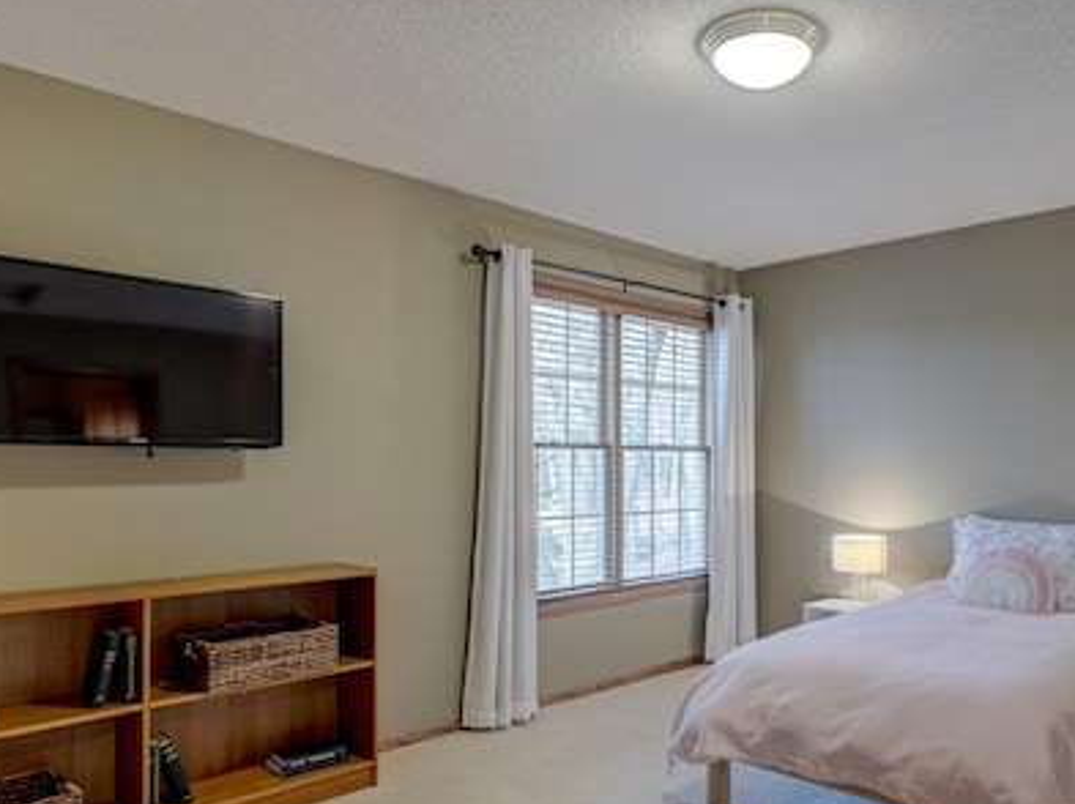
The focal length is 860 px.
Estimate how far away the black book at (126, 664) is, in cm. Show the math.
Edge pixels: (133, 628), (126, 702)
True span ≈ 24.5 cm
Span in the image = sqrt((133 - 126)^2 + (702 - 628)^2) = 74 px
Depth = focal length * true span / span in the image = 860 * 24.5 / 74 = 284.7 cm
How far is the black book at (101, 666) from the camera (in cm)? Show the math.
Edge pixels: (111, 626), (93, 707)
True span ≈ 26.6 cm
Span in the image = sqrt((111 - 93)^2 + (707 - 626)^2) = 83 px
Depth = focal length * true span / span in the image = 860 * 26.6 / 83 = 275.6 cm
